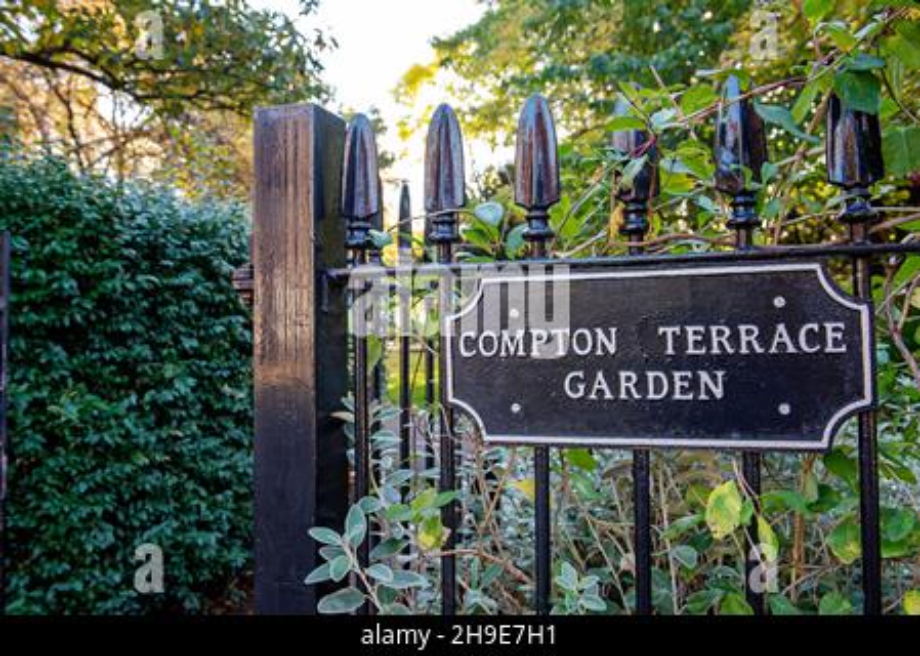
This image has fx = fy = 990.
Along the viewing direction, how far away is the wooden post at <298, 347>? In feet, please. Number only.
4.3

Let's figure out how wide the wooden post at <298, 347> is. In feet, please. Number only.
0.4

